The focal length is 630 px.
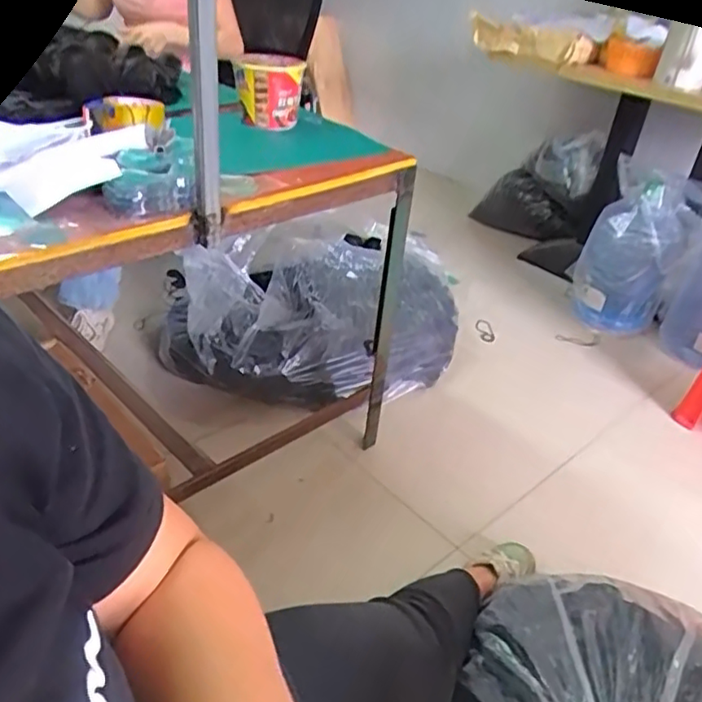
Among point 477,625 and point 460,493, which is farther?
point 460,493

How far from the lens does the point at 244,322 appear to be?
1678mm

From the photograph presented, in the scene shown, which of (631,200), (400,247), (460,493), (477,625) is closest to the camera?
(477,625)

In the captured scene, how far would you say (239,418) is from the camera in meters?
1.668

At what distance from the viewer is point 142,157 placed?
3.049 feet

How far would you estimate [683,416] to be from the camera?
1.891 meters

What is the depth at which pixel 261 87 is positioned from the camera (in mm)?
1138

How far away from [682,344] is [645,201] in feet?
2.079

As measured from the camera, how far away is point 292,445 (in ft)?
5.014

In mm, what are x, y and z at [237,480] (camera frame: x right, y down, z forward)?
(-266, 304, 1481)

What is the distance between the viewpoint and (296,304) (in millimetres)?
1851

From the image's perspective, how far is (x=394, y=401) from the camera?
1.823m

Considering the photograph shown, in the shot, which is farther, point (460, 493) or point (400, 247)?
point (460, 493)

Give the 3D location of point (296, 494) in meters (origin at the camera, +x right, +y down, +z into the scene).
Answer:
(-0.127, 0.338, 1.488)

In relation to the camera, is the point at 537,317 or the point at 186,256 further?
the point at 537,317

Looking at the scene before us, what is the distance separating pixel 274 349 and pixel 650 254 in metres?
1.347

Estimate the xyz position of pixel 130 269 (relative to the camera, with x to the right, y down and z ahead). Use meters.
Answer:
(-0.766, -0.282, 2.200)

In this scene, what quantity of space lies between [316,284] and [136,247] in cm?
103.4

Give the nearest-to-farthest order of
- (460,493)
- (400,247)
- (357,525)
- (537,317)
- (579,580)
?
(579,580)
(400,247)
(357,525)
(460,493)
(537,317)

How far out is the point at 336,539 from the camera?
4.715 feet

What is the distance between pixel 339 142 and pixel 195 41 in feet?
1.598

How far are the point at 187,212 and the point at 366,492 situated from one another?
2.732 feet

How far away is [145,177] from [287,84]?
15.00 inches
